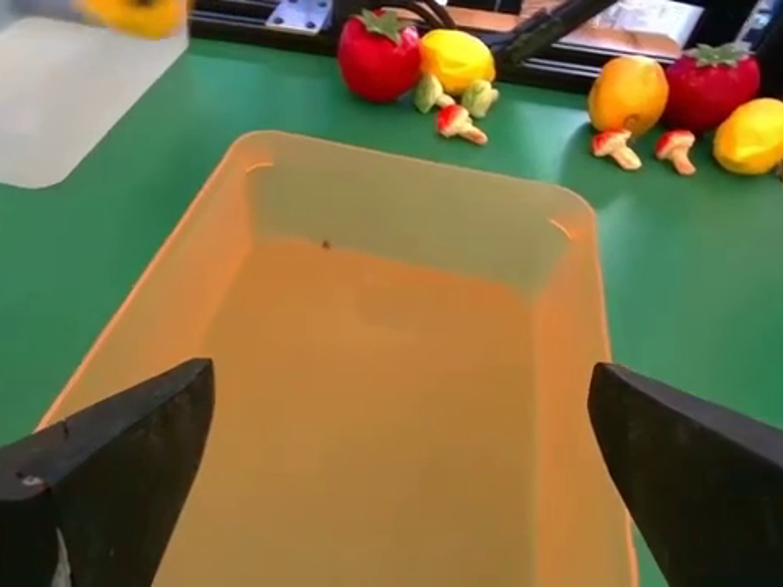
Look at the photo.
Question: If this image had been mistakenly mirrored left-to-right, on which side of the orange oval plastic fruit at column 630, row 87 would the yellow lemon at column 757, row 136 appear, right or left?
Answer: left

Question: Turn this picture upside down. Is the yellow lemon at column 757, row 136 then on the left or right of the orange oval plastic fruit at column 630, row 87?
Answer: left

